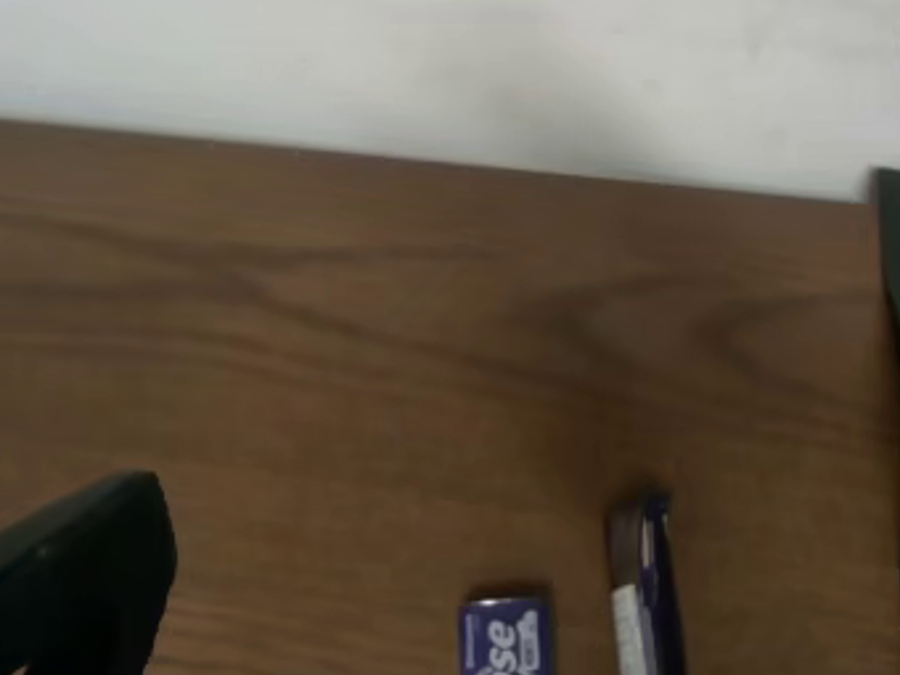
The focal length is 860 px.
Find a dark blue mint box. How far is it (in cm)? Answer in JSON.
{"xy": [504, 623], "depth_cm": 36.3}
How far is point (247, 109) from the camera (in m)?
0.576
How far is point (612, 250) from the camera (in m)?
0.508
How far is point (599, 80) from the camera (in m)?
0.519
